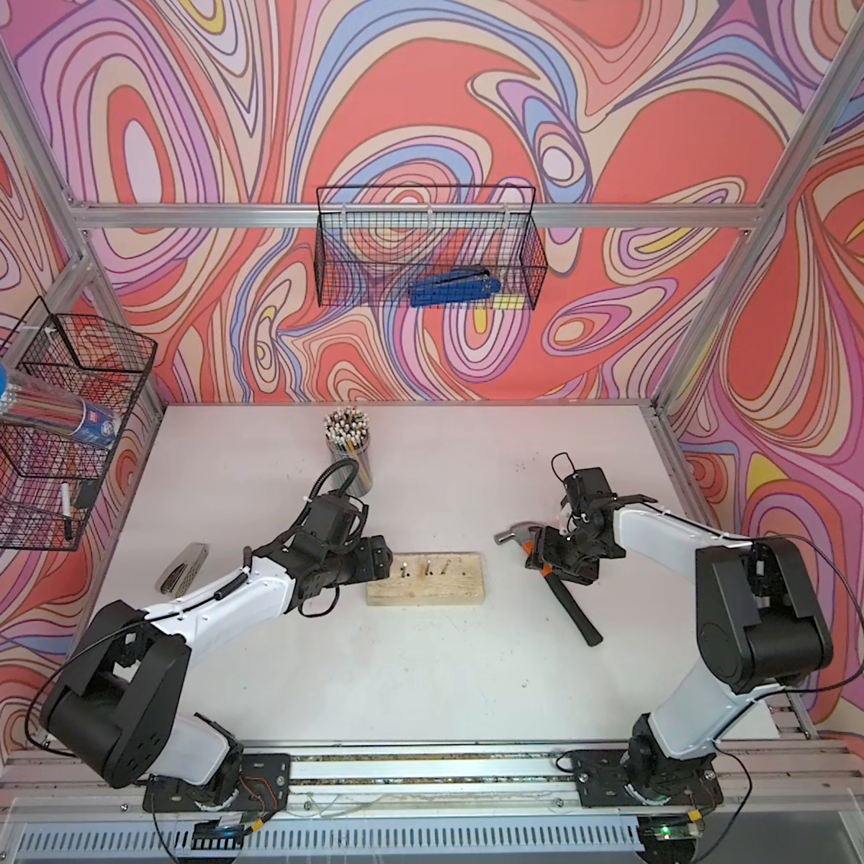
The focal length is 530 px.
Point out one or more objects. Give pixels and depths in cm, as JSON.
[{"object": "grey stapler", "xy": [178, 574], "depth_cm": 93.4}, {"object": "blue tool in basket", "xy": [439, 288], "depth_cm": 83.4}, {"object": "aluminium base rail", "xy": [341, 808], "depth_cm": 73.5}]
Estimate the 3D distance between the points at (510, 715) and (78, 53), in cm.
115.3
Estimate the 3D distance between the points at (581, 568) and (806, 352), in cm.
49.2
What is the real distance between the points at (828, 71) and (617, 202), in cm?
30.7
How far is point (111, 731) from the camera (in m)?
0.431
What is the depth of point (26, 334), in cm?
79.6
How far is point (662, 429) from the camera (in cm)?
122.6
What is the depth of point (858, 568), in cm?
74.6
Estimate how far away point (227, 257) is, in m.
0.993
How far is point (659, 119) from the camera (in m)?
0.821
